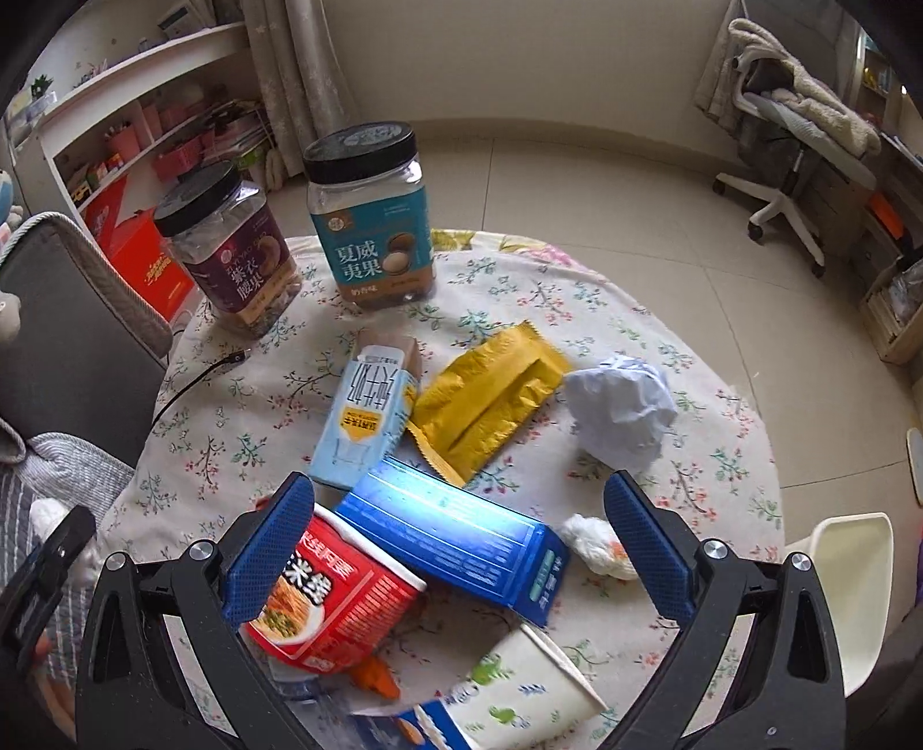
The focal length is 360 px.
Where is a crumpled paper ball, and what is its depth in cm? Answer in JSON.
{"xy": [626, 413], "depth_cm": 19.5}
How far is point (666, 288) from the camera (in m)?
0.699
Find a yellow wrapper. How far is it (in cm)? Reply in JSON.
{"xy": [491, 398], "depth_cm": 25.0}
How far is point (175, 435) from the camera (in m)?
0.264
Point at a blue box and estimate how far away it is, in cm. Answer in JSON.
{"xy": [456, 537], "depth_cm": 17.5}
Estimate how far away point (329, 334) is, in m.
0.309
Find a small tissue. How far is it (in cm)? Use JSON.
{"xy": [597, 546], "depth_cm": 18.3}
